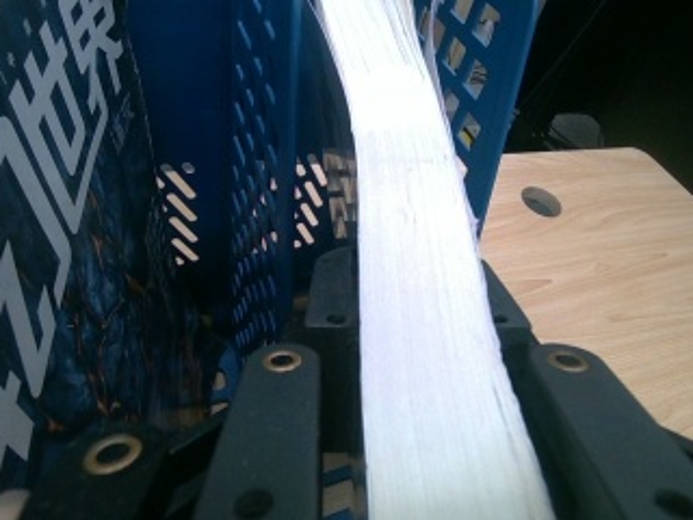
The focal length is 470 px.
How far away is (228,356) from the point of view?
1.076 ft

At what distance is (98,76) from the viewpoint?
146mm

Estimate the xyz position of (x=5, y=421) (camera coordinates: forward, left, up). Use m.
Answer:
(0.079, 0.058, -0.027)

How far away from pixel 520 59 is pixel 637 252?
1.444 feet

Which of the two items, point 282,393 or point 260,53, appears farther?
point 260,53

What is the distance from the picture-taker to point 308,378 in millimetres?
68

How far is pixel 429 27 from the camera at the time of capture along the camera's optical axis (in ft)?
0.648

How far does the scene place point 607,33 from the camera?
1407 millimetres

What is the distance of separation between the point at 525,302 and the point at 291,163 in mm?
347

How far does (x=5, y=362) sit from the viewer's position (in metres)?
0.081

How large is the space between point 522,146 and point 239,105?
162.8cm

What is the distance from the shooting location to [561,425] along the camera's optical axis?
0.060 metres

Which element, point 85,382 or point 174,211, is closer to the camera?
point 85,382

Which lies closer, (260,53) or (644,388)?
(260,53)

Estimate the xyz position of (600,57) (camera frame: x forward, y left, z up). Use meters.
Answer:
(1.470, -0.806, 0.642)

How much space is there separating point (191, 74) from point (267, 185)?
0.078 m

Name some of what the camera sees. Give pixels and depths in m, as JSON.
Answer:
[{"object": "dark blue book", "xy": [20, 250], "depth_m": 0.089}]

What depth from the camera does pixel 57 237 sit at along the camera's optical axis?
0.108 meters
